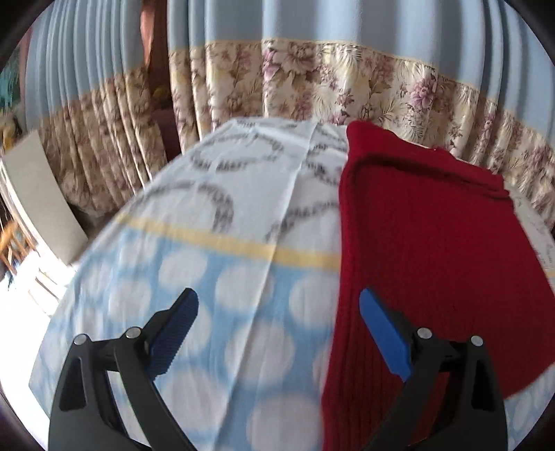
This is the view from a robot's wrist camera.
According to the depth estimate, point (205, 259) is 19.0 centimetres from the camera.
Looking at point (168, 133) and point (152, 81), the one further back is point (168, 133).
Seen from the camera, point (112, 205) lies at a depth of 123.4 centimetres.
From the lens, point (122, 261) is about 18.3 centimetres away.
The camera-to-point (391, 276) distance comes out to 16.1 centimetres.
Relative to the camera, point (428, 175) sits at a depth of 28.3 centimetres.
